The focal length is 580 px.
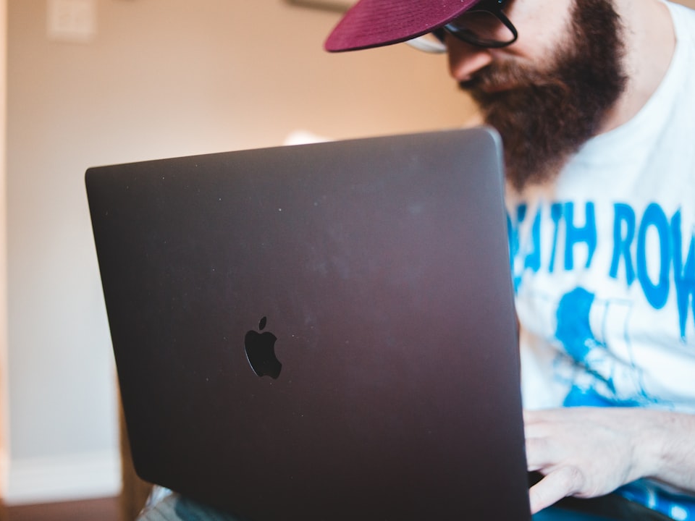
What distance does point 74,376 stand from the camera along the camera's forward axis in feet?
6.16

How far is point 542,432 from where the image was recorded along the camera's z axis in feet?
1.75

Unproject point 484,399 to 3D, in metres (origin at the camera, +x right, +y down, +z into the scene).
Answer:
(0.09, 0.09, 0.38)

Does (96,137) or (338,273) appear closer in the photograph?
(338,273)

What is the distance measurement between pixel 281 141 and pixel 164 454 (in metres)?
1.53

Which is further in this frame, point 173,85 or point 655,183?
point 173,85

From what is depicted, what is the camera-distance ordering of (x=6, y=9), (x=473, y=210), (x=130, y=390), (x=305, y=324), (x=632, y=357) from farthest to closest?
(x=6, y=9)
(x=632, y=357)
(x=130, y=390)
(x=305, y=324)
(x=473, y=210)

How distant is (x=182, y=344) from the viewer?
1.72 feet

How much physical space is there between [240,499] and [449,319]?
0.29 m

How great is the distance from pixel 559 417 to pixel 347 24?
21.6 inches

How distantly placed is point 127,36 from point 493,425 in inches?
71.8

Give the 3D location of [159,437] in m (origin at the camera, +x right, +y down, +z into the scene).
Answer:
(-0.19, 0.18, 0.58)

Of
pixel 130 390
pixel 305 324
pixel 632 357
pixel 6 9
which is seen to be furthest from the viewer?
pixel 6 9

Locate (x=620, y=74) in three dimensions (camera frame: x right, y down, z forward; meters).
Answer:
(0.38, -0.26, 0.78)

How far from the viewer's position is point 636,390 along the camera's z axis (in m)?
0.75

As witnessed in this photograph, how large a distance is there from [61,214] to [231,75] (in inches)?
27.4

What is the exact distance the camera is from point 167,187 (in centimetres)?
50

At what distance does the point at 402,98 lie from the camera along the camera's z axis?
2069 mm

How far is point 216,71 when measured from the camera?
1902 millimetres

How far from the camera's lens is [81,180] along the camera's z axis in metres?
1.83

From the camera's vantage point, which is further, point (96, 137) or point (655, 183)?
point (96, 137)

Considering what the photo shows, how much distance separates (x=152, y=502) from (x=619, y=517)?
0.55 meters

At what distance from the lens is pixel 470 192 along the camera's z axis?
1.16ft
